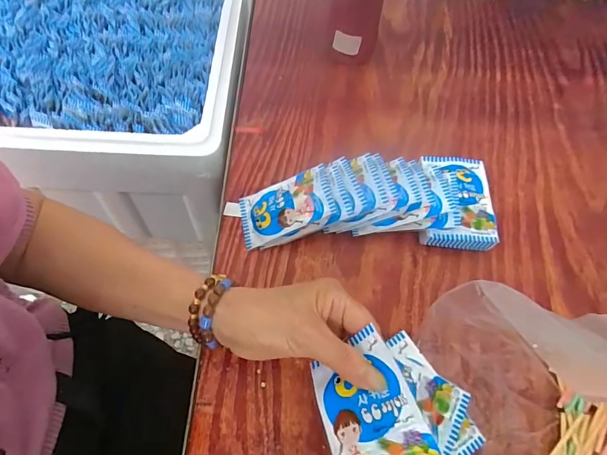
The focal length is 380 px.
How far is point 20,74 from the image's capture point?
0.52 m

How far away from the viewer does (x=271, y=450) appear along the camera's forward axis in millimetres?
314

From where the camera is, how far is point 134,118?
0.48 meters

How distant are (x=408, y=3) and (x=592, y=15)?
0.28 meters

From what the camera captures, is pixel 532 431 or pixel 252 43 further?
pixel 252 43

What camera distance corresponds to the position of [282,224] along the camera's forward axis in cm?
39.7

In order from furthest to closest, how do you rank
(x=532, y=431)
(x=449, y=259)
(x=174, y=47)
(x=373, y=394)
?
1. (x=174, y=47)
2. (x=449, y=259)
3. (x=532, y=431)
4. (x=373, y=394)

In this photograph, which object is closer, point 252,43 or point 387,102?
point 387,102

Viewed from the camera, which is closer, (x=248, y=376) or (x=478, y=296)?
(x=478, y=296)

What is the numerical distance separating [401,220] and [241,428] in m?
0.25

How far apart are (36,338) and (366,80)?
0.48 metres

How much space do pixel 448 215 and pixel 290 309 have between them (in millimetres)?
209

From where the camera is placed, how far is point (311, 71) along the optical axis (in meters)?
0.54

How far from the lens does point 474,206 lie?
1.351ft

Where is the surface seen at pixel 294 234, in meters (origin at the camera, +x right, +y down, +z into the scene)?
(-0.011, 0.007, 0.395)

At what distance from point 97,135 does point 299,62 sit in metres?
0.29

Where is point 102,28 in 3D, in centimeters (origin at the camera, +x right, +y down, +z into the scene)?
(-32.0, -31.5, 59.2)

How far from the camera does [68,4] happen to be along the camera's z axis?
2.077 feet

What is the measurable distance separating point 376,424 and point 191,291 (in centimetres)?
15.8

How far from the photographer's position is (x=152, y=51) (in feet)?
1.83

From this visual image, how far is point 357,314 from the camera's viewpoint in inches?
10.87

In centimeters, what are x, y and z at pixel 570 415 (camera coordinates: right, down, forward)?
(22.0, 15.6, 33.3)

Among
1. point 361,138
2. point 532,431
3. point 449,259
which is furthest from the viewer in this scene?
point 361,138
